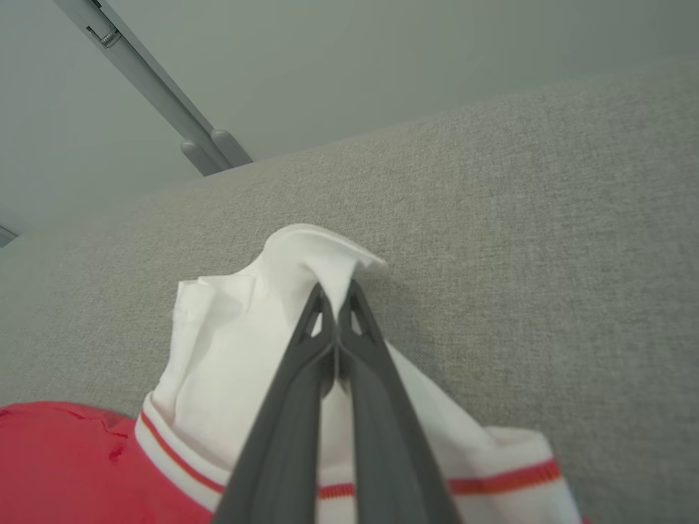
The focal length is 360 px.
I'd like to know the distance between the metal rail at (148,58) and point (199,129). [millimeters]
123 millimeters
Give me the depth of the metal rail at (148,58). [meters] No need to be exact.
0.48 meters
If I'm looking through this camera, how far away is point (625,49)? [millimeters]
382 millimeters
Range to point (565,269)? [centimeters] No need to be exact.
13 centimeters
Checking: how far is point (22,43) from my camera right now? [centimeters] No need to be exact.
46 centimeters
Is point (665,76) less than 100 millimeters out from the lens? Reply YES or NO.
NO
